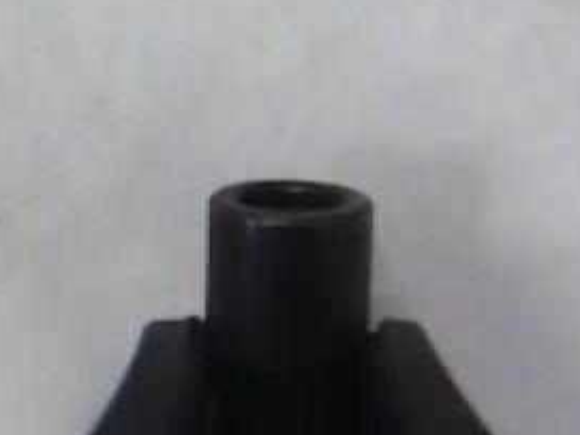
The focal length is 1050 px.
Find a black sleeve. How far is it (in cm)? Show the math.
Location: (285, 298)
Endpoints: (207, 357), (366, 360)
Span in pixels = √((366 − 207)² + (360 − 357)²) = 159 px
Real span ≈ 1.6 cm
Distance = focal length × real span / span in pixels = 1050 × 1.6 / 159 = 10.6 cm
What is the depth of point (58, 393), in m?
0.164
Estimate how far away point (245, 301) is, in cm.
10.6
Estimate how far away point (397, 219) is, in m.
0.158
